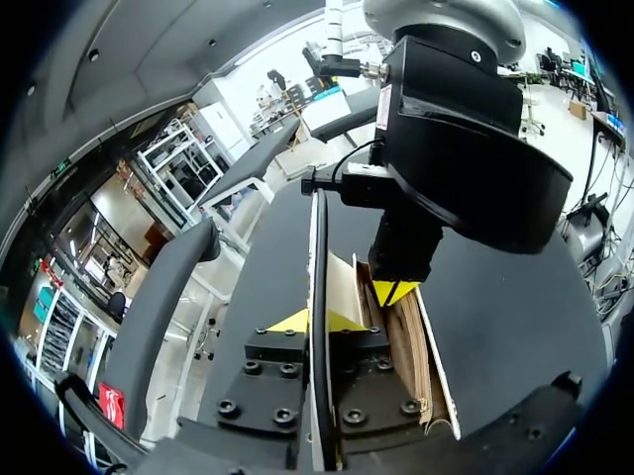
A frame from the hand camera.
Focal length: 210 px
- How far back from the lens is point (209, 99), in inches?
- 167.5 in
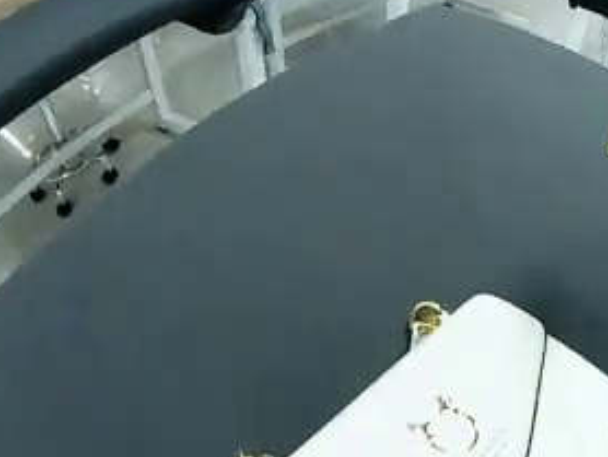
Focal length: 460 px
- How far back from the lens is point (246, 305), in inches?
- 13.3 in
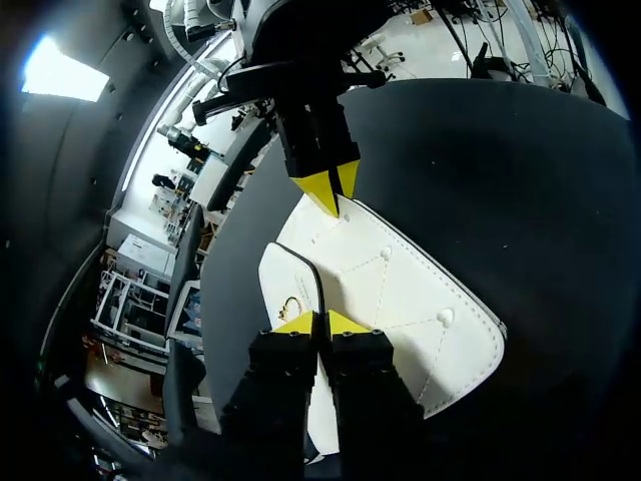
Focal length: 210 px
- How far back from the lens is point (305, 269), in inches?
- 5.9 in
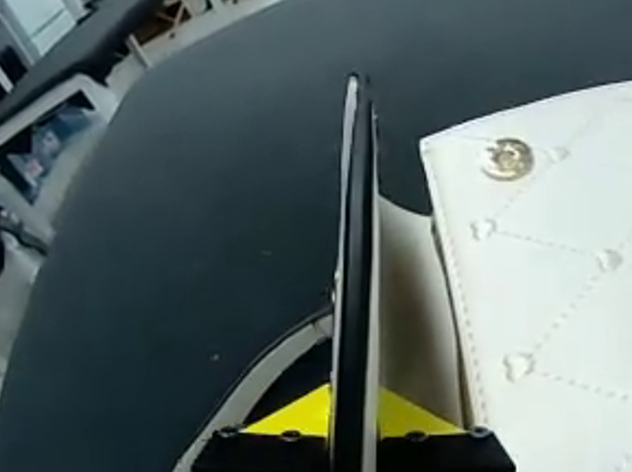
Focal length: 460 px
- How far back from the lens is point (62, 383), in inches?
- 10.4 in
